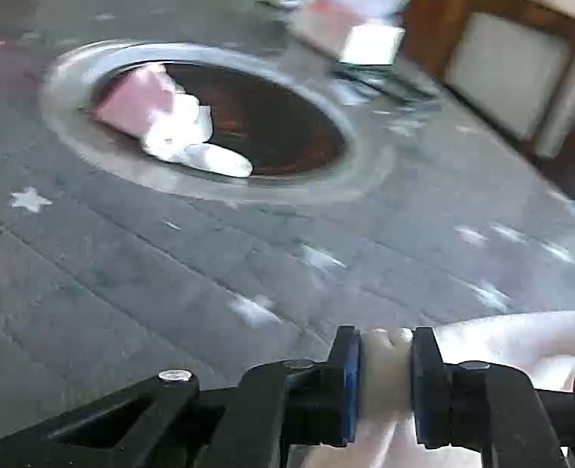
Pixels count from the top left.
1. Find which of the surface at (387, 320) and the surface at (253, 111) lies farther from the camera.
surface at (253, 111)
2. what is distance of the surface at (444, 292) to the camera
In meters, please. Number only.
0.335
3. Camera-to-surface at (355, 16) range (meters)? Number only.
0.661
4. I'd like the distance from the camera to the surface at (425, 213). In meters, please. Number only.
0.410
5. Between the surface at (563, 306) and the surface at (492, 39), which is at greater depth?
surface at (492, 39)
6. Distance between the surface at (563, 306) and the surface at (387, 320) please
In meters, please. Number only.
0.145
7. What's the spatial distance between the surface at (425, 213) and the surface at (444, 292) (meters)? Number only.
0.091
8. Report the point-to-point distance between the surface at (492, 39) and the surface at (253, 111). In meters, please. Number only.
2.363
